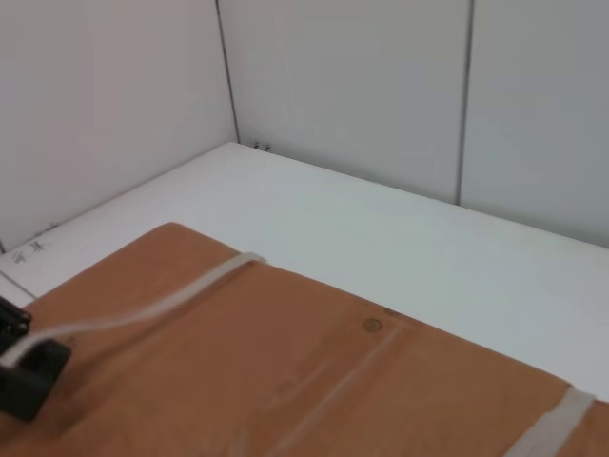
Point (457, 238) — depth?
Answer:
0.650 m
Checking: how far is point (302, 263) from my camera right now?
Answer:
0.629 m
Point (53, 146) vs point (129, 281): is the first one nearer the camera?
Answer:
No
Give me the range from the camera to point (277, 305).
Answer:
0.574 m
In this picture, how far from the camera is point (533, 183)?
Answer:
0.626 m
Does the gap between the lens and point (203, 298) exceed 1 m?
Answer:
No
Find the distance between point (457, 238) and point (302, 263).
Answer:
0.178 m
